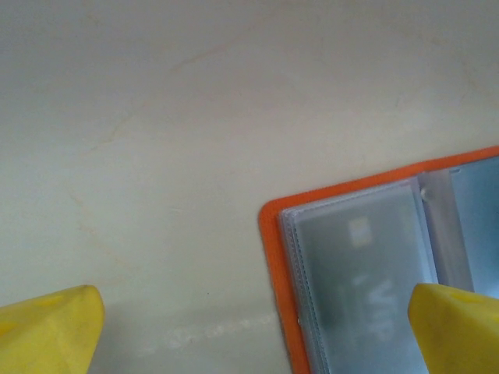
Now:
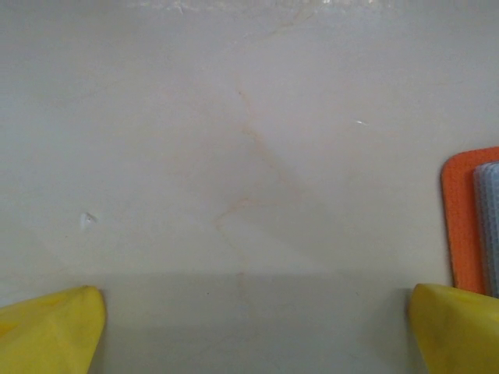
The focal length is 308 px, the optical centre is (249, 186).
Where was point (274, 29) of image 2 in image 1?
[95, 145]
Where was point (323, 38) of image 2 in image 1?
[137, 148]
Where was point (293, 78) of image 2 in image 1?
[116, 182]
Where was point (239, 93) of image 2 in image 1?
[72, 198]
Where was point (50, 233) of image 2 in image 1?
out of view
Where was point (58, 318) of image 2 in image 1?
on the gripper
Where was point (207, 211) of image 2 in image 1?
hidden
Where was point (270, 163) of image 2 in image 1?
[106, 250]
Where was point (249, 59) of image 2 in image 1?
[77, 171]
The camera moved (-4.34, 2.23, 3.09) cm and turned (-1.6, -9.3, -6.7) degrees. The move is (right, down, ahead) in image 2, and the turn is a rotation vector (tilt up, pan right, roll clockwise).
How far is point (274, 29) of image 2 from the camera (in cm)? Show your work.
Match in image 1: (95, 145)
Lens distortion: small
Without the rotation = (95, 145) rotated by (1.6, 9.3, 6.7) degrees = (158, 125)
Shift in x = 158 − 274 = -116 px
Pixels from centre = 158 − 249 = -91 px
Depth = (focal length × move right − pixels from centre × move ahead) ÷ shift = (308 × (-4.34) − (-91) × 3.09) ÷ (-116) = (-1336.72 − (-281.19)) ÷ (-116) = -1055.53 ÷ (-116) = 9.1 cm
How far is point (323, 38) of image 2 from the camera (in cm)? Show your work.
Match in image 1: (137, 148)
Lens distortion: small
Without the rotation = (137, 148) rotated by (1.6, 9.3, 6.7) degrees = (196, 132)
Shift in x = 196 − 323 = -127 px
Pixels from centre = 196 − 249 = -53 px
Depth = (focal length × move right − pixels from centre × move ahead) ÷ shift = (308 × (-4.34) − (-53) × 3.09) ÷ (-127) = (-1336.72 − (-163.77)) ÷ (-127) = -1172.95 ÷ (-127) = 9.2 cm
